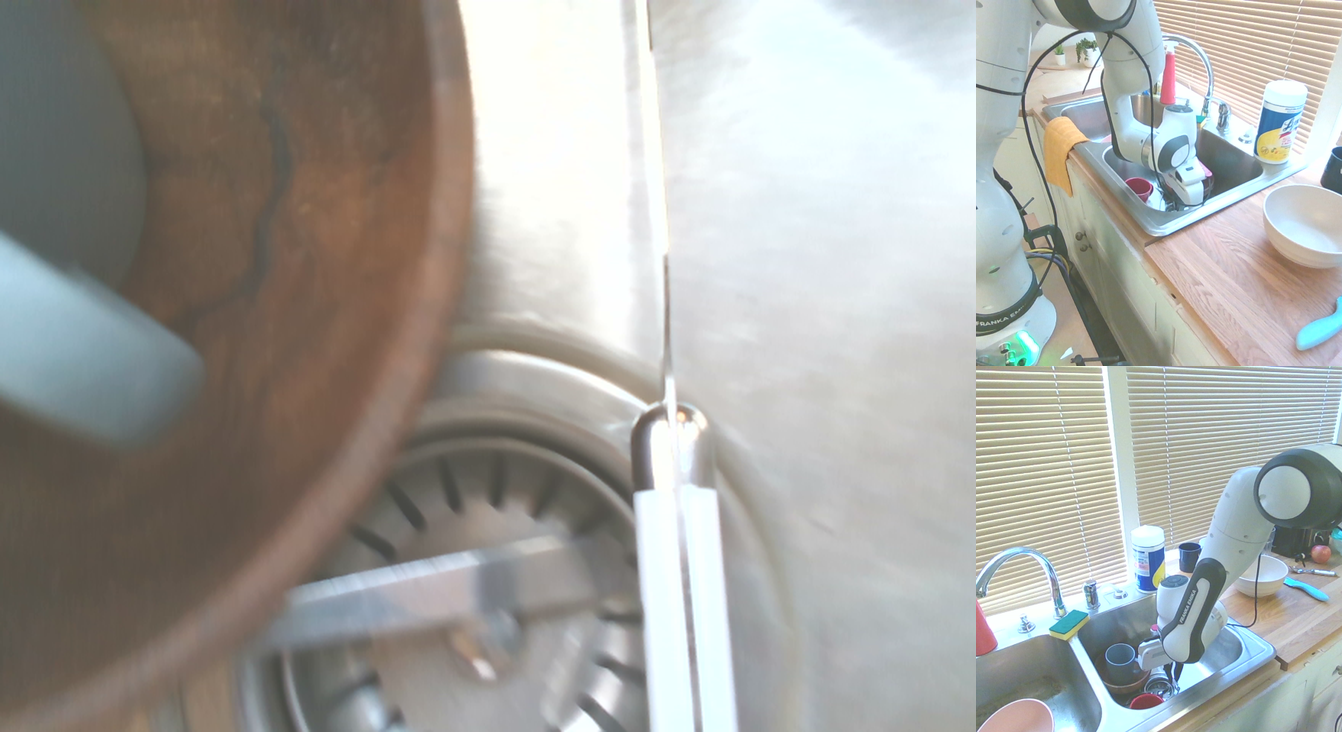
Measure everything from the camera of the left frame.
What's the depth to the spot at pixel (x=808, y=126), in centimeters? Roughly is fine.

I'd estimate 17 cm.

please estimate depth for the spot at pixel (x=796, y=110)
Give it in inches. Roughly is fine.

Around 7 in.

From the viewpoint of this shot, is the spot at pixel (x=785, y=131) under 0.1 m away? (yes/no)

no

